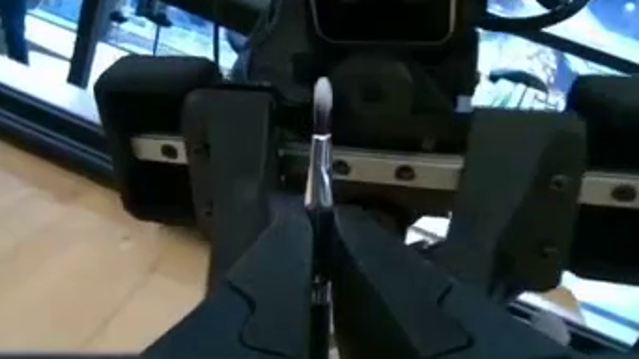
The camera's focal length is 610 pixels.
Compute the depth of the surface at x=185, y=133 in camera coordinates.
A: 19.4 cm B: 38.6 cm
Answer:
A
Check which of the surface at x=303, y=124 and the surface at x=361, y=292 is farther from the camera.
A: the surface at x=303, y=124 B: the surface at x=361, y=292
Answer:
A
which is deeper the surface at x=42, y=215 or the surface at x=264, y=328
A: the surface at x=264, y=328 B: the surface at x=42, y=215
Answer:
B
Depth of the surface at x=583, y=150 from the viewer?
A: 24.6 cm B: 16.9 cm C: 11.6 cm D: 8.0 cm
Answer:
B
Any idea how far the surface at x=583, y=150 is from the surface at x=185, y=133?
A: 11.7 cm B: 3.0 cm C: 5.9 cm
Answer:
A
Distance from the surface at x=264, y=328 to the surface at x=303, y=124?
A: 9.2 cm B: 13.4 cm
Answer:
B
Camera distance of the surface at x=496, y=210?
A: 26.9 cm B: 16.4 cm C: 9.9 cm
Answer:
B
what's the real distance the surface at x=496, y=210 to the surface at x=42, y=215
A: 42.1 cm B: 20.0 cm
Answer:
A
